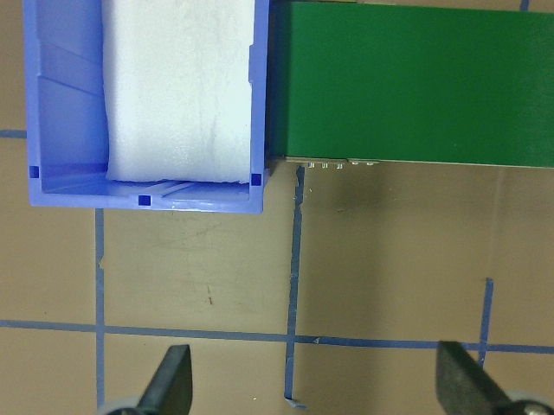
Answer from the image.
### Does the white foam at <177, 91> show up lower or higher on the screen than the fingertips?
Higher.

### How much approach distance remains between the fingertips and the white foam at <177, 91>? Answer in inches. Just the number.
11.4

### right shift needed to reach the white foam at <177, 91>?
Nope.

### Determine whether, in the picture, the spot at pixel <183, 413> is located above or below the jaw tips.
Below.

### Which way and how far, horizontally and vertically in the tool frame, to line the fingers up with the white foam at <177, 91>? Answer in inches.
4.9 left and 6.0 up

